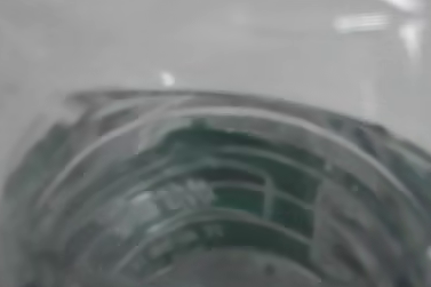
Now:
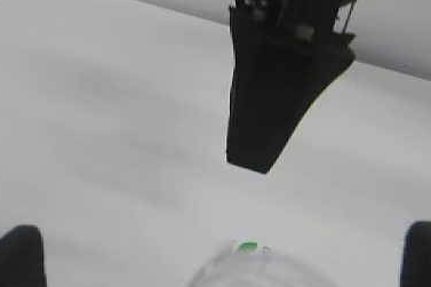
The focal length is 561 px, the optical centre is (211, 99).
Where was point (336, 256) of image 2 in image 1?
[345, 47]
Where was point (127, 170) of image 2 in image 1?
[84, 10]
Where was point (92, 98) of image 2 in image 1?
out of view
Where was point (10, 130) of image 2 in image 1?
out of view
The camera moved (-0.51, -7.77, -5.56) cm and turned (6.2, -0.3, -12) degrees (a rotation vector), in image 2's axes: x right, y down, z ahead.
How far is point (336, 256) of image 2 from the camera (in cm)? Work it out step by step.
Match in image 1: (345, 47)
Lens distortion: small
Corrected for the turn = (345, 47) rotated by (-6.2, 0.3, 12) degrees = (349, 137)
Disparity in y = 137 - 256 = -119 px
Pixels from centre = 137 - 99 = 38 px
Depth = (focal length * move down - pixels from centre * move ahead) / disparity = (561 * (-7.77) - 38 * (-5.56)) / (-119) = (-4358.97 - (-211.28)) / (-119) = -4147.69 / (-119) = 34.9 cm
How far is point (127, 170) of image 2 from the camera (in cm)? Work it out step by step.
Match in image 1: (84, 10)
Lens distortion: small
Corrected for the turn = (84, 10) rotated by (-6.2, 0.3, 12) degrees = (103, 47)
Disparity in y = 47 - 170 = -123 px
Pixels from centre = 47 - 99 = -52 px
Depth = (focal length * move down - pixels from centre * move ahead) / disparity = (561 * (-7.77) - (-52) * (-5.56)) / (-123) = (-4358.97 - 289.12) / (-123) = -4648.09 / (-123) = 37.8 cm
